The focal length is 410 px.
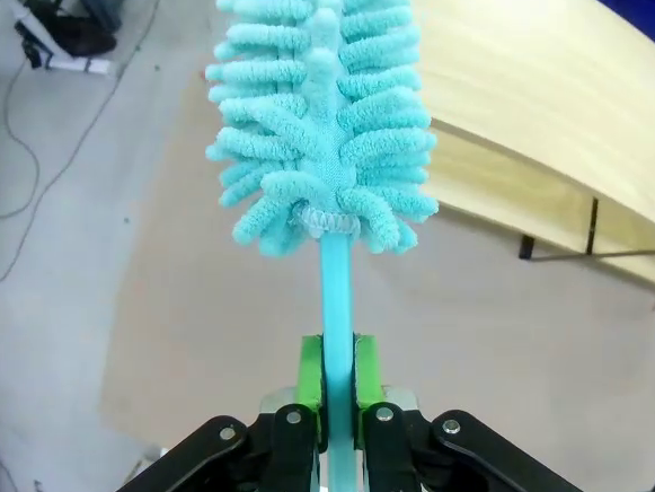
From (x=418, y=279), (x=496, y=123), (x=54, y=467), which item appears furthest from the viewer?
(x=54, y=467)

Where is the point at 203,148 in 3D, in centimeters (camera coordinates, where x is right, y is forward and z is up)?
(-18.0, 56.5, 14.2)

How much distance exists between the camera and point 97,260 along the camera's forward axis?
1.290 metres

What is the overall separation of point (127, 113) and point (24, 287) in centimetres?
76.8

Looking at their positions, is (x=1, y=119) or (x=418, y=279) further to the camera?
(x=1, y=119)

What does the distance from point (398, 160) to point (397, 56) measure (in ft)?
0.111

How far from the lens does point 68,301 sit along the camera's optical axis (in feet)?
4.178

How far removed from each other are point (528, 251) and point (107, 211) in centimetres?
130.2

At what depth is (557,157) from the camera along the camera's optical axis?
0.832 feet

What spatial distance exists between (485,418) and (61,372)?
1438 mm

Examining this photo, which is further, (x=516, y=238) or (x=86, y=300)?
(x=86, y=300)

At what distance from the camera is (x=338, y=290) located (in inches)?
4.83

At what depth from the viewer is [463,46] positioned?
251mm

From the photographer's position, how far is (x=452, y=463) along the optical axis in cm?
8.9

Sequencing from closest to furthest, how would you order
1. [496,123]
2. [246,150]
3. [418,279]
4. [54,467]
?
[246,150] < [496,123] < [418,279] < [54,467]

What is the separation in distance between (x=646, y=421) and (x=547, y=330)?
1.299 feet

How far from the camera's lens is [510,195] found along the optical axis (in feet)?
1.447

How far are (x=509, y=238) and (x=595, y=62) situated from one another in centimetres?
37.6

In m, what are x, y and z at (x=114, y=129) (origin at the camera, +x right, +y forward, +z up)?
(-0.771, 1.306, 0.426)

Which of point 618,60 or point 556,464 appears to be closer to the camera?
point 618,60

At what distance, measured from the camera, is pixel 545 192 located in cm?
44.7

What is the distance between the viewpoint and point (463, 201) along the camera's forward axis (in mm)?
434

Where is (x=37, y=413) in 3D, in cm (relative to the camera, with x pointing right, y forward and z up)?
(-115.8, 123.9, -65.3)
